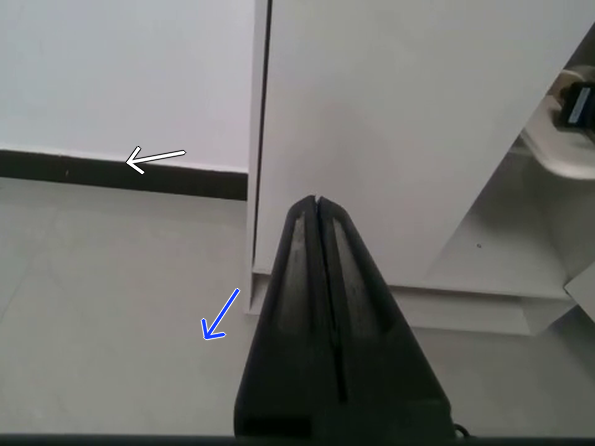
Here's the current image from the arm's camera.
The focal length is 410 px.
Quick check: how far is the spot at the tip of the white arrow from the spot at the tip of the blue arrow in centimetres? 37.4 cm
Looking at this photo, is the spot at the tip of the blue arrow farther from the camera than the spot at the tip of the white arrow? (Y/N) N
